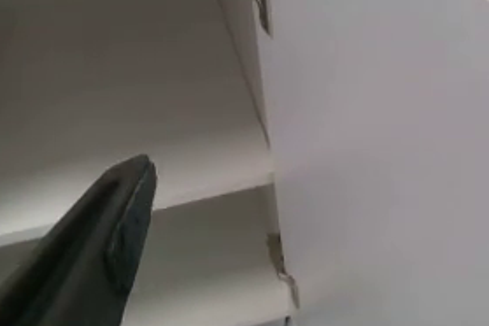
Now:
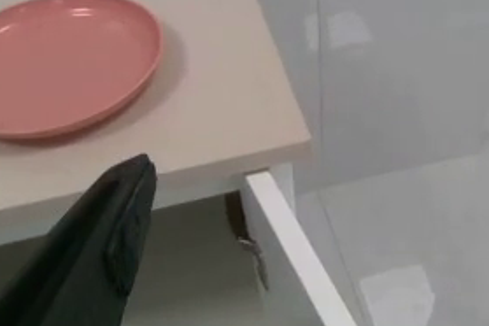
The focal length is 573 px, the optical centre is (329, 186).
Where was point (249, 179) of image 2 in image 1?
out of view
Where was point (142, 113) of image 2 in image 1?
out of view
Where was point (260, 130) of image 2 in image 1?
out of view
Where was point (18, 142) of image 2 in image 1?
out of view
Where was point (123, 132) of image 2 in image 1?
out of view
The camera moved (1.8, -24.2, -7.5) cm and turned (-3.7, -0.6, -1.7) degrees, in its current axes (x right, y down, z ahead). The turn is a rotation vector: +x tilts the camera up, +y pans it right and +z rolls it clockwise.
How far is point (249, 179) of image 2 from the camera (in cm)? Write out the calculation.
Same point in image 1: out of view, so can't triangulate
Estimated depth ≈ 39.7 cm
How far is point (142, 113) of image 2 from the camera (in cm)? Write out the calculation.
Same point in image 1: out of view, so can't triangulate
Estimated depth ≈ 41.3 cm
